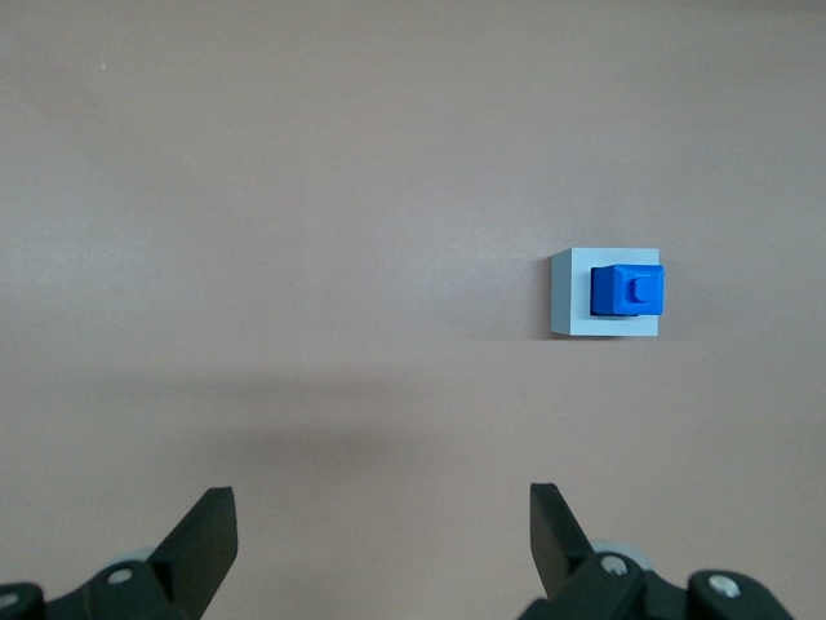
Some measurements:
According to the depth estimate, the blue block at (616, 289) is 18.0 inches from the camera.
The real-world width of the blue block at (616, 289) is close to 1.8 inches.
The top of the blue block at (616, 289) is 5.5 inches above the table.
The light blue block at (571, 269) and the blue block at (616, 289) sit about 2.5 inches from each other.
